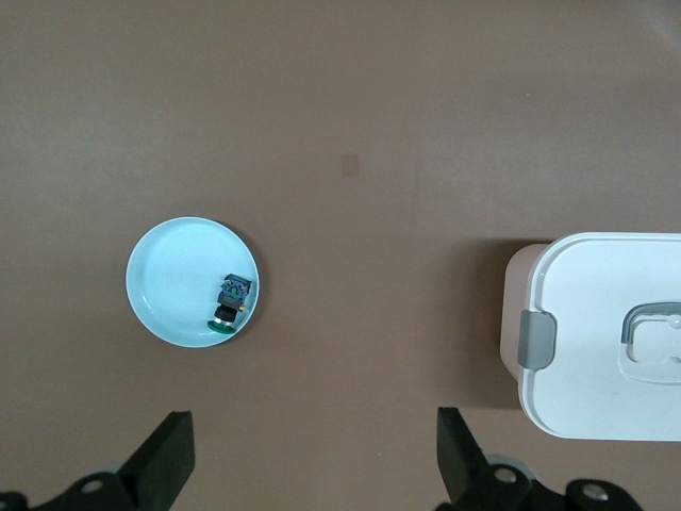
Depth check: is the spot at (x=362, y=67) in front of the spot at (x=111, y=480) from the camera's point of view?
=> no
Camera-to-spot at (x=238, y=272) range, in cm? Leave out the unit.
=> 58.5
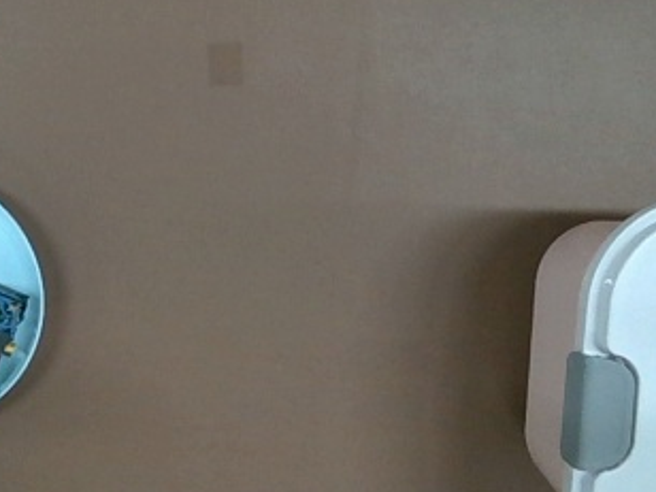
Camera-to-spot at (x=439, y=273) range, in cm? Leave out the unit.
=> 61.2
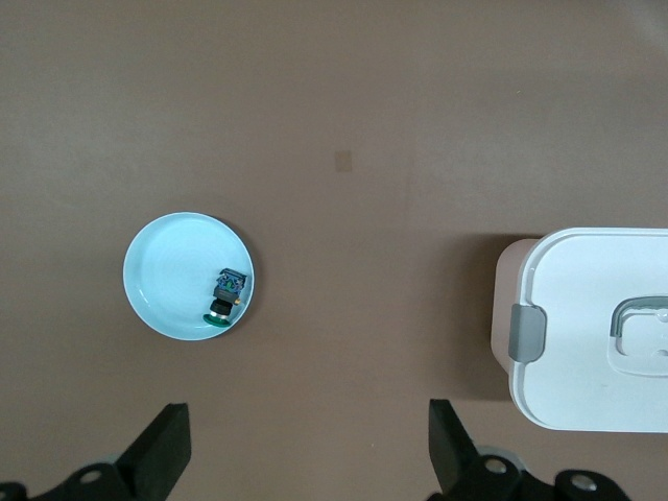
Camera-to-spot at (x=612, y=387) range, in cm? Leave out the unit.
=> 45.9
